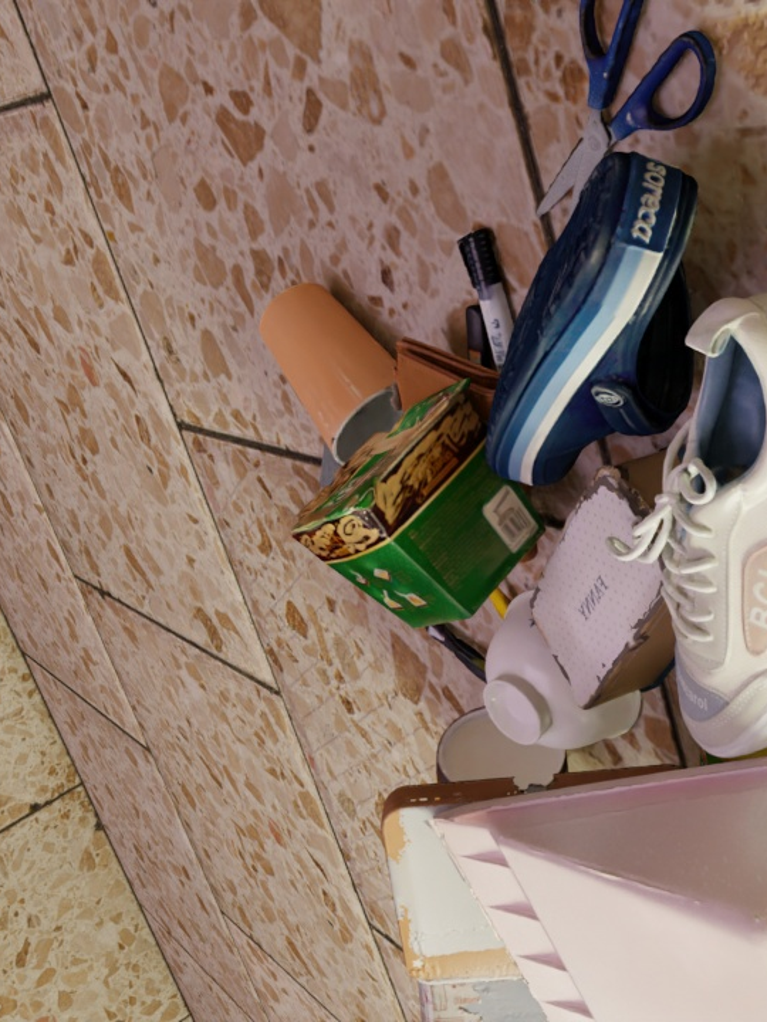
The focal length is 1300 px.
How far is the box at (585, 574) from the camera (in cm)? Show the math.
Opposite edges: (603, 467), (615, 699)
True size across the line of sight ≈ 13.5 cm
Size in pixels = √((615 - 603)² + (699 - 467)²) = 232 px
Depth = focal length × true size / size in pixels = 1300 × 13.5 / 232 = 75.6 cm
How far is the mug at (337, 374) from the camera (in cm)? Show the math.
Opposite edges: (292, 286), (375, 434)
True size across the line of sight ≈ 11.9 cm
Size in pixels = √((375 - 292)² + (434 - 286)²) = 170 px
Depth = focal length × true size / size in pixels = 1300 × 11.9 / 170 = 91.0 cm
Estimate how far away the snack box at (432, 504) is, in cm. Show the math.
Opposite edges: (466, 382), (312, 552)
True size across the line of sight ≈ 13.8 cm
Size in pixels = √((466 - 312)² + (552 - 382)²) = 229 px
Depth = focal length × true size / size in pixels = 1300 × 13.8 / 229 = 78.3 cm
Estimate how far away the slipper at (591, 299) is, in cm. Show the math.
Opposite edges: (646, 156), (543, 487)
True size across the line of sight ≈ 17.2 cm
Size in pixels = √((646 - 543)² + (487 - 156)²) = 347 px
Depth = focal length × true size / size in pixels = 1300 × 17.2 / 347 = 64.4 cm
